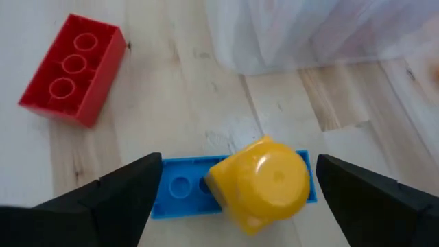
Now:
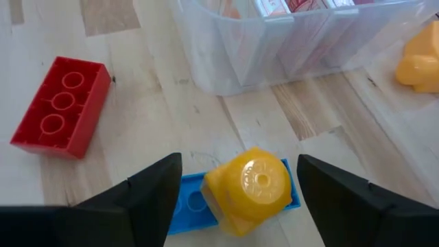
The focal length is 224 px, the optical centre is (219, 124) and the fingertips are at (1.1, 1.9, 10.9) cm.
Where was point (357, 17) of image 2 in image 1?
out of view
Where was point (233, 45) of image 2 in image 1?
[263, 18]
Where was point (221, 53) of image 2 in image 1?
[247, 26]
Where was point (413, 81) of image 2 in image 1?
out of view
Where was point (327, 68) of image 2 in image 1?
[363, 55]
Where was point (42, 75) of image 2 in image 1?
[54, 33]
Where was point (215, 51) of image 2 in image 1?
[241, 23]
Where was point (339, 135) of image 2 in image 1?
[366, 130]
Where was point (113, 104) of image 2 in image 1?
[127, 73]
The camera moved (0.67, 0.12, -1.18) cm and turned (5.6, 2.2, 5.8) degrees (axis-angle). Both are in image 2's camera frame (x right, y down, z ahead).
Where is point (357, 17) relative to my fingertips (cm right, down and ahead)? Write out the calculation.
In image 1: out of view, so can't triangulate
Depth by eye ≈ 14.3 cm
Right of the camera = (x - centre x) · depth / focal length = (357 - 219) · 14.3 / 224 = 8.8 cm
Down from the camera = (y - centre y) · depth / focal length = (17 - 124) · 14.3 / 224 = -6.8 cm
From the fingertips = (right, down, depth) - fingertips = (8.8, -6.8, 14.3) - (1.1, 1.9, 10.9) = (7.7, -8.7, 3.4) cm
If I closed now, would that point be between the fingertips? no
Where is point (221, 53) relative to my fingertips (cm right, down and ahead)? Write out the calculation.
In image 1: (247, 26)
Lens distortion: small
Without the rotation = (247, 26) rotated by (-5.6, -2.2, -5.8) degrees = (229, 50)
Parallax in x = 229 - 221 = 8 px, too small to triangulate
Depth by eye ≈ 13.6 cm
Right of the camera = (x - centre x) · depth / focal length = (221 - 219) · 13.6 / 224 = 0.1 cm
Down from the camera = (y - centre y) · depth / focal length = (53 - 124) · 13.6 / 224 = -4.3 cm
From the fingertips = (right, down, depth) - fingertips = (0.1, -4.3, 13.6) - (1.1, 1.9, 10.9) = (-1.0, -6.2, 2.7) cm
If I closed now, would that point be between the fingertips? no
